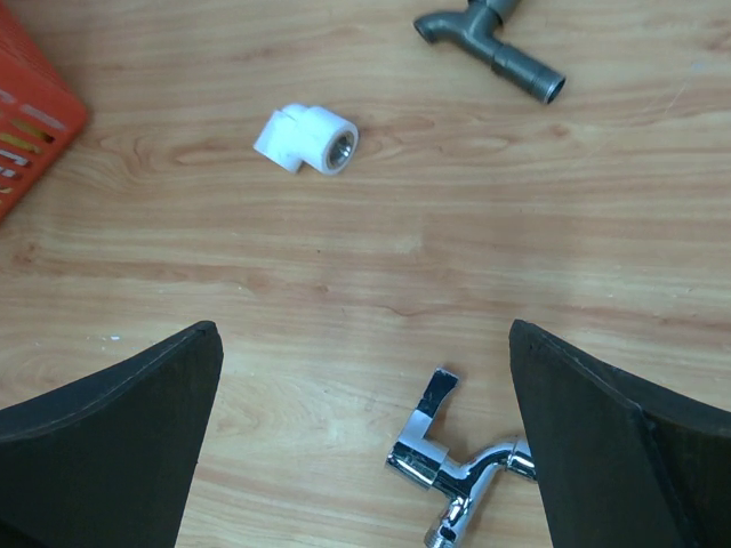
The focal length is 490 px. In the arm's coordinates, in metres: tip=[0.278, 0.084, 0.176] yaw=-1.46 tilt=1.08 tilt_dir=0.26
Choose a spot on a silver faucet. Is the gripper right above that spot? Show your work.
Silver faucet: pixel (419, 459)
Spot straight below the gripper: (436, 346)
Offset right in the image ≈ -0.008 m
Offset up in the image ≈ -0.063 m
Image right, in the arm's axes = (cos(yaw), sin(yaw)) = (cos(-1.46), sin(-1.46)) = (0.111, -0.994)
Image up, in the arm's axes = (-sin(yaw), cos(yaw)) = (0.994, 0.111)
Move = offset right · image right + offset up · image up = -0.008 · (0.111, -0.994) + (-0.063) · (0.994, 0.111) = (-0.064, 0.001) m
New position = tip + move = (0.278, 0.084) + (-0.064, 0.001) = (0.214, 0.085) m
Distance to move = √((-0.064)² + 0.001²) = 0.064 m
Lined up (within 0.02 m)? 0.064 ≥ 0.02, so no
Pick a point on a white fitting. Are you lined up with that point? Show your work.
White fitting: pixel (308, 136)
Spot straight below the gripper: (436, 346)
Offset right in the image ≈ -0.072 m
Offset up in the image ≈ 0.134 m
Image right, in the arm's axes = (cos(yaw), sin(yaw)) = (cos(-1.46), sin(-1.46)) = (0.111, -0.994)
Image up, in the arm's axes = (-sin(yaw), cos(yaw)) = (0.994, 0.111)
Move = offset right · image right + offset up · image up = -0.072 · (0.111, -0.994) + 0.134 · (0.994, 0.111) = (0.125, 0.086) m
New position = tip + move = (0.278, 0.084) + (0.125, 0.086) = (0.403, 0.170) m
Distance to move = √(0.125² + 0.086²) = 0.152 m
Lined up (within 0.02 m)? 0.152 ≥ 0.02, so no
